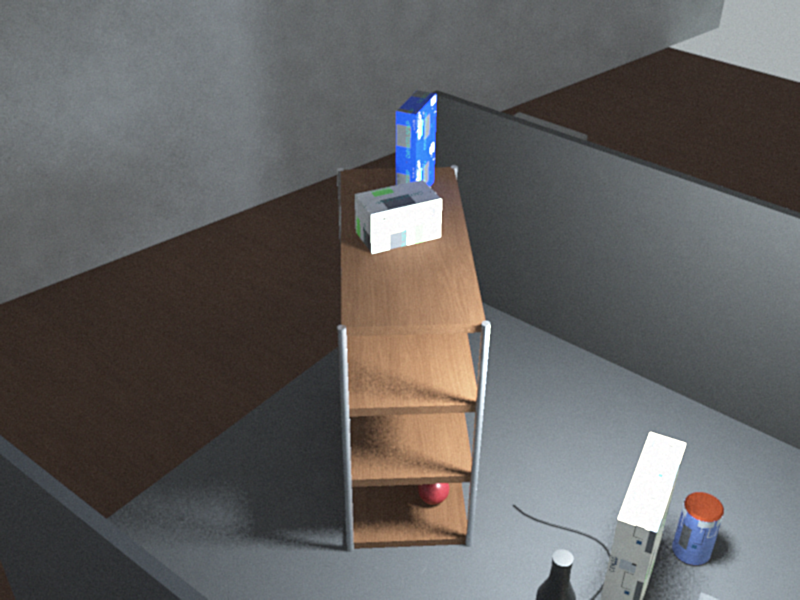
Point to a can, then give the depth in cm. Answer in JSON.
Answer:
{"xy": [697, 528], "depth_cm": 160.1}

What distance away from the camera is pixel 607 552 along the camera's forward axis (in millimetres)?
1676

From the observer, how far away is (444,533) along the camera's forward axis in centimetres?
169.0

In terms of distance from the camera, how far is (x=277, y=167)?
4318 millimetres

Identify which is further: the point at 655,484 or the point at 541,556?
the point at 541,556

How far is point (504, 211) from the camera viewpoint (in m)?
2.081

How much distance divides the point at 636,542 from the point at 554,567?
125mm

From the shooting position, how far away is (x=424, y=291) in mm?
1453

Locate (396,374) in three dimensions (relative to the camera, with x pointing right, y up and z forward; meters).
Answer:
(-0.006, -0.121, 1.543)

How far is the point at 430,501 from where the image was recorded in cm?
171.6

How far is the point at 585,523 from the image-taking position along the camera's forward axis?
5.681 ft

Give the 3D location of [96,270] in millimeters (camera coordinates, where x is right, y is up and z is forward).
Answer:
(-1251, 122, 3927)

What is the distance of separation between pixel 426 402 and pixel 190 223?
2.871 meters

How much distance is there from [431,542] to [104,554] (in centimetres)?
64.7

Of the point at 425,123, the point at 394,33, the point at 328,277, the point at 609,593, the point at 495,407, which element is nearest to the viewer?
the point at 609,593

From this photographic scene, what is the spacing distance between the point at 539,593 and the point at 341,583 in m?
0.365

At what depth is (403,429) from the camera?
1670 millimetres

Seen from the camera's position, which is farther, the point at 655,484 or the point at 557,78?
the point at 557,78

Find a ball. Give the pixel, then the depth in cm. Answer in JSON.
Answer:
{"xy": [433, 492], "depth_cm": 170.8}
